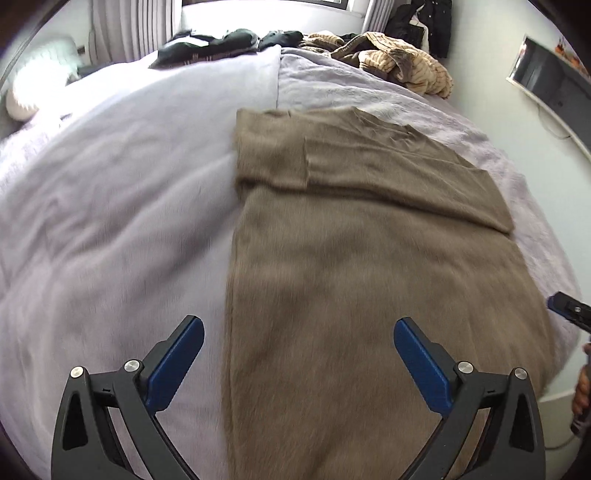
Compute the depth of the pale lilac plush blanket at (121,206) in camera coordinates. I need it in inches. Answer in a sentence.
The pale lilac plush blanket at (121,206) lies at roughly 6.8 in from the camera.
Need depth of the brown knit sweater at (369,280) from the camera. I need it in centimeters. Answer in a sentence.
The distance from the camera to the brown knit sweater at (369,280) is 17.6 cm.
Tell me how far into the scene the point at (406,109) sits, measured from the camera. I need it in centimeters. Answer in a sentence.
The distance between the lens and the point at (406,109) is 39.6 cm.
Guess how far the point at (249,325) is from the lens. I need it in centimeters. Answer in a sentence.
The camera sees the point at (249,325) at a depth of 13.9 cm.
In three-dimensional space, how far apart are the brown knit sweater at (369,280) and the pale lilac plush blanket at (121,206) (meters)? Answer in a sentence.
Measured in 3D, the distance from the brown knit sweater at (369,280) to the pale lilac plush blanket at (121,206) is 0.240 m.
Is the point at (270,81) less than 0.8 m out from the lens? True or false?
true
